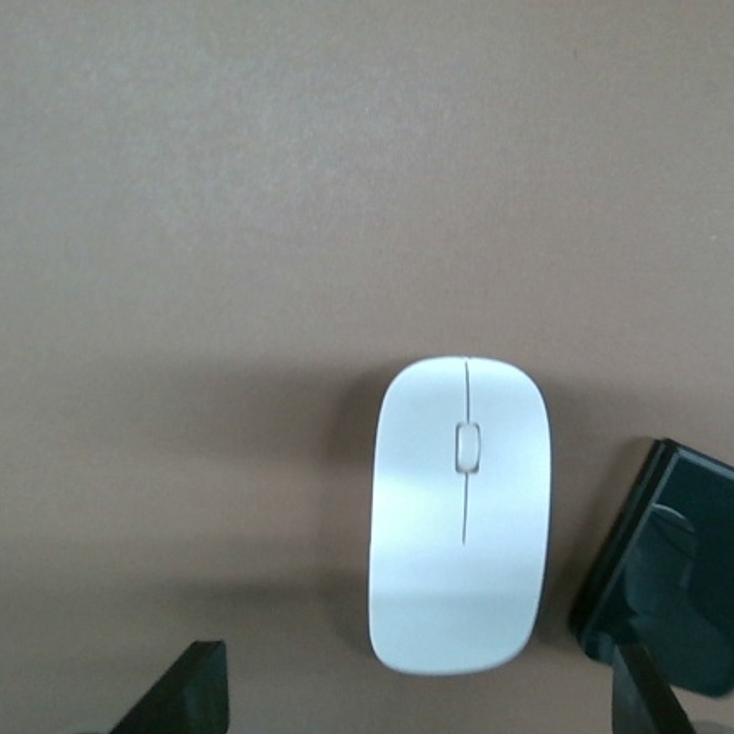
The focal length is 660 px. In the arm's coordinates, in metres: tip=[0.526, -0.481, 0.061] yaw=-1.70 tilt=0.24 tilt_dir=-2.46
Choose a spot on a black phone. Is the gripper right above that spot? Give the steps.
Black phone: pixel (697, 566)
Spot straight below the gripper: (402, 563)
Gap right in the picture: about 0.110 m
Gap up in the picture: about -0.015 m
Picture right, in the arm's axes = (cos(yaw), sin(yaw)) = (cos(-1.70), sin(-1.70)) = (-0.129, -0.992)
Picture up, in the arm's axes = (-sin(yaw), cos(yaw)) = (0.992, -0.129)
Move = gap right * picture right + gap up * picture up = 0.110 * (-0.129, -0.992) + (-0.015) * (0.992, -0.129) = (-0.029, -0.107) m
Goal = tip + move = (0.526, -0.481) + (-0.029, -0.107) = (0.497, -0.588) m
Length of the move = sqrt((-0.029)^2 + (-0.107)^2) = 0.111 m
Lined up (within 0.02 m)? 0.111 >= 0.02, so no
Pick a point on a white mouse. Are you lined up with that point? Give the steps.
White mouse: pixel (461, 515)
Spot straight below the gripper: (402, 563)
Gap right in the picture: about 0.020 m
Gap up in the picture: about 0.016 m
Picture right, in the arm's axes = (cos(yaw), sin(yaw)) = (cos(-1.70), sin(-1.70)) = (-0.129, -0.992)
Picture up, in the arm's axes = (-sin(yaw), cos(yaw)) = (0.992, -0.129)
Move = gap right * picture right + gap up * picture up = 0.020 * (-0.129, -0.992) + 0.016 * (0.992, -0.129) = (0.013, -0.022) m
Goal = tip + move = (0.526, -0.481) + (0.013, -0.022) = (0.539, -0.503) m
Length of the move = sqrt(0.013^2 + (-0.022)^2) = 0.026 m
Lined up (within 0.02 m)? 0.026 >= 0.02, so no
